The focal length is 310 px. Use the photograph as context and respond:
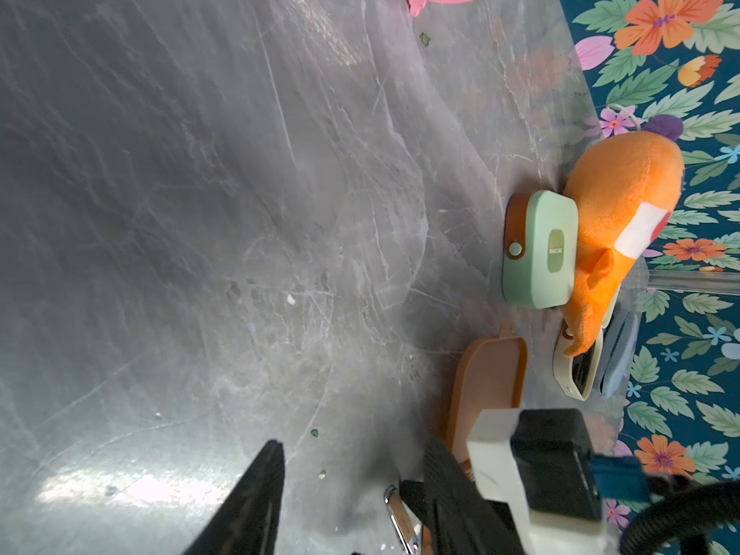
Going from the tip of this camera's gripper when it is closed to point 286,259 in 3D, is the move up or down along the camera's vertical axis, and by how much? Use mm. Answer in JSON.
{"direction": "up", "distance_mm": 60}

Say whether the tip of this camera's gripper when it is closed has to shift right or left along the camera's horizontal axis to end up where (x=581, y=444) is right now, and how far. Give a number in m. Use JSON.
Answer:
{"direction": "right", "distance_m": 0.091}

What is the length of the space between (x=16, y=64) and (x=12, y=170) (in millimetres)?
33

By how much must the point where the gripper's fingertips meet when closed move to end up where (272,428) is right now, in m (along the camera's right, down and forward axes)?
(-0.050, 0.024, 0.069)

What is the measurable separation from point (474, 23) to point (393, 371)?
10.50 inches

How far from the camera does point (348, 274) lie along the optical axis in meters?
0.190

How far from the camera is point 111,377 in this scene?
0.391ft

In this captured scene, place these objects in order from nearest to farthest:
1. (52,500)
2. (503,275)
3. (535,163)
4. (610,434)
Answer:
1. (52,500)
2. (503,275)
3. (535,163)
4. (610,434)

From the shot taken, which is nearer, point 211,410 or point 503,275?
point 211,410

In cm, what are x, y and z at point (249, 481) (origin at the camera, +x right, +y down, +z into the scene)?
(-2.9, 4.7, 7.4)

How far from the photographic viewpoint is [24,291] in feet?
0.337

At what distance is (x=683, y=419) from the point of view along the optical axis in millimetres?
668

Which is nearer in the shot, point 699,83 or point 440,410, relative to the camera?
point 440,410

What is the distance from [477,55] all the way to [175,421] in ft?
1.036

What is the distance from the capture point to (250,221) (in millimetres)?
150

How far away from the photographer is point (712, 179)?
49.5 centimetres

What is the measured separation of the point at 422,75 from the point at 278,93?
0.376 ft

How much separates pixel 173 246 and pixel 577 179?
400 millimetres

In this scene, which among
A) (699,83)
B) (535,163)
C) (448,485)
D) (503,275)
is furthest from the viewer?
(699,83)

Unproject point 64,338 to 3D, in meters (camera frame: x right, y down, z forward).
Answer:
(-0.112, 0.021, 0.110)

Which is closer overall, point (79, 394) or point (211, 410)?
point (79, 394)

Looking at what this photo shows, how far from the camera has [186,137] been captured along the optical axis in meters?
0.131

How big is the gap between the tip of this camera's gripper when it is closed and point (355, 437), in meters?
0.116

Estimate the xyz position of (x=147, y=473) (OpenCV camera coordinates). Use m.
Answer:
(-0.095, 0.079, 0.129)

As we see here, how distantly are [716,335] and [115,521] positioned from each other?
1011mm

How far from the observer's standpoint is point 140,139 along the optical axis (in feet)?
0.397

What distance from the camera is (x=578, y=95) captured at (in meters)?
0.402
